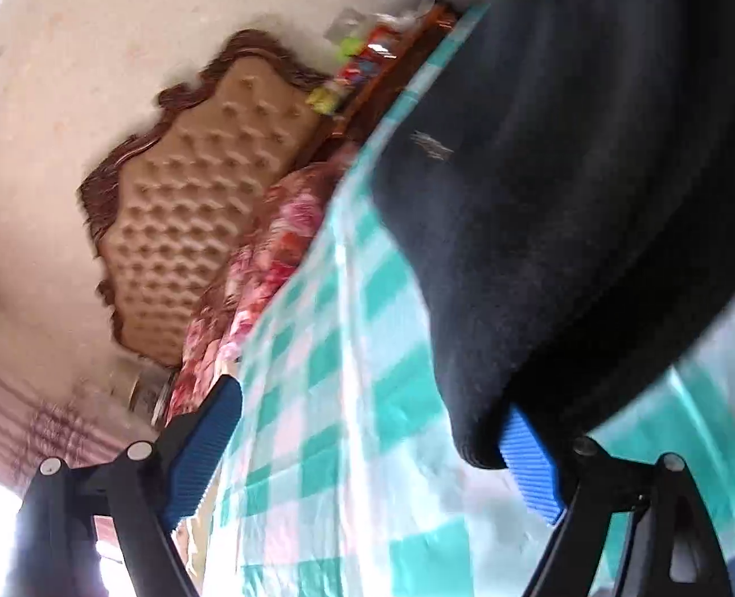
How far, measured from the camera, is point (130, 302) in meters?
1.766

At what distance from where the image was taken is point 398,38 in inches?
37.37

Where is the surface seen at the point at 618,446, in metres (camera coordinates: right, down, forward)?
(0.085, 0.051, 0.089)

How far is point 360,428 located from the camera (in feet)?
0.721

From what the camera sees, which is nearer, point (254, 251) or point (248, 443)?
point (248, 443)

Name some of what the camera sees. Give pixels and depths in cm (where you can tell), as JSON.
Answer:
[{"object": "black knit pants", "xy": [563, 209]}, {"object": "teal-and-white checked sheet", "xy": [341, 425], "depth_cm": 24.0}]

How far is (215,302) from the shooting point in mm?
1450

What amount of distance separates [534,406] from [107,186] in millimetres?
1931

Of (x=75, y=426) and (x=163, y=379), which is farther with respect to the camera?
(x=163, y=379)

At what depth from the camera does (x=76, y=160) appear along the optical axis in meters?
1.277

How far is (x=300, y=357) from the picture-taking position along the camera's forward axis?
380 mm

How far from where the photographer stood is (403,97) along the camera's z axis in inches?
18.75

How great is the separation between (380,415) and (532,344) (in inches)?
5.61

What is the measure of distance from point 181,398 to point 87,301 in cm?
131.0

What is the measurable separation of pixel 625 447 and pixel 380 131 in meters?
0.535

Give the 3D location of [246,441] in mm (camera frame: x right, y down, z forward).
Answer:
(-149, 178, 392)

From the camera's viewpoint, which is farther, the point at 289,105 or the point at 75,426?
the point at 75,426

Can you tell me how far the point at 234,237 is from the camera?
1.616m
